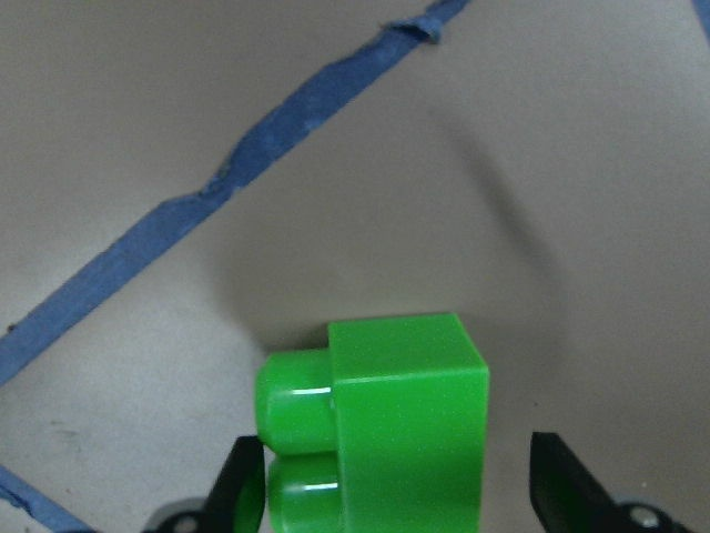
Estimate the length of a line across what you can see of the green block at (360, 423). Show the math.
True size ≈ 5.7 cm
Endpoints: (257, 423), (485, 423)
Apparent size = 485 - 257 = 228 px
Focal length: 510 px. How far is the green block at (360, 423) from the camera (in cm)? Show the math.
Depth = focal length × true size / apparent size = 510 × 5.7 / 228 = 12.8 cm
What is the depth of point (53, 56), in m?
0.12
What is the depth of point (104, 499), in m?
0.16
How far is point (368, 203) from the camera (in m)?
0.14
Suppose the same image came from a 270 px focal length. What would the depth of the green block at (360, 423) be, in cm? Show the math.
Depth = focal length × true size / apparent size = 270 × 5.7 / 228 = 6.8 cm
